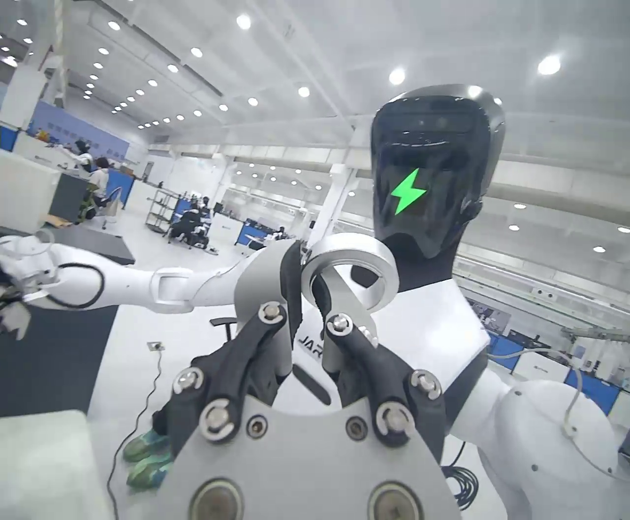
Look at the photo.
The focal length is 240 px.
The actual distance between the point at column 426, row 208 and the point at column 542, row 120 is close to 585 centimeters.
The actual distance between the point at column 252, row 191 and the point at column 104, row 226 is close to 480 centimeters.
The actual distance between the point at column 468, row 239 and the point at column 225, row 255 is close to 689 centimeters.
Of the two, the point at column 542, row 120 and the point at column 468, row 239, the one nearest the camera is the point at column 542, row 120.
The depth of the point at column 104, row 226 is 390 centimeters.
